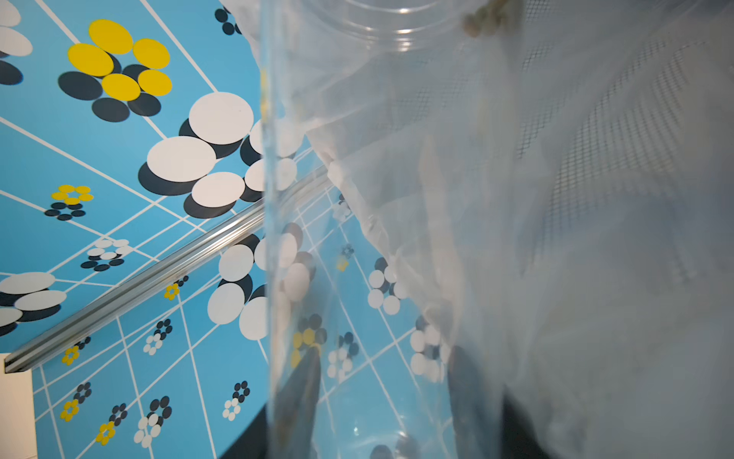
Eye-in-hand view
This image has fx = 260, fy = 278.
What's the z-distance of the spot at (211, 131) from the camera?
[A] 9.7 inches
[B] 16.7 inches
[B]
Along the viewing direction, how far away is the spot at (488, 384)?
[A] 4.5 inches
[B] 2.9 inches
[B]
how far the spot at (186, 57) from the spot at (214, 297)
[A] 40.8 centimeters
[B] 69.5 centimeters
[A]
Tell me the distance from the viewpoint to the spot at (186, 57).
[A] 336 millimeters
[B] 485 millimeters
[A]
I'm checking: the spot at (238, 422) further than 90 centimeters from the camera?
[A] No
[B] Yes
[A]
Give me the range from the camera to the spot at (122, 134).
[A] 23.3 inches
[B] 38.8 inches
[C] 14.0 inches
[C]
